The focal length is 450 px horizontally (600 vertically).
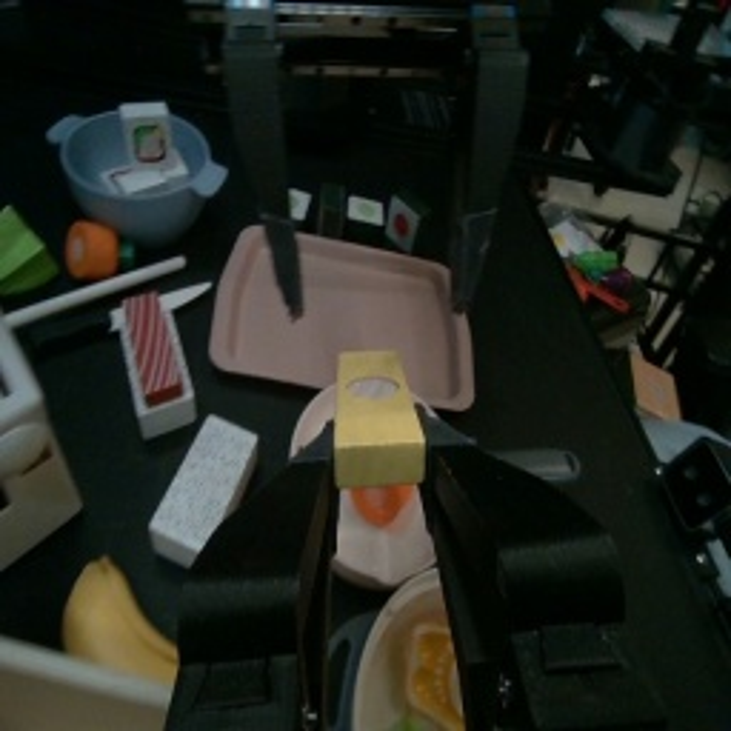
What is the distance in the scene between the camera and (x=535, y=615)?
0.233 ft

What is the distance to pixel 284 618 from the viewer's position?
70mm

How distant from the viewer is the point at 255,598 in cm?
7.0

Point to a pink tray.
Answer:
(298, 315)

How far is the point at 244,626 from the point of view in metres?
0.07

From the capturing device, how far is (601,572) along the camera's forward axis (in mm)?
72

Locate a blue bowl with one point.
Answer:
(87, 144)

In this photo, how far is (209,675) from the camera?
6.9 cm

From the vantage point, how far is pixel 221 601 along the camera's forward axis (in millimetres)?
70

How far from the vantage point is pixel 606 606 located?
7.2cm
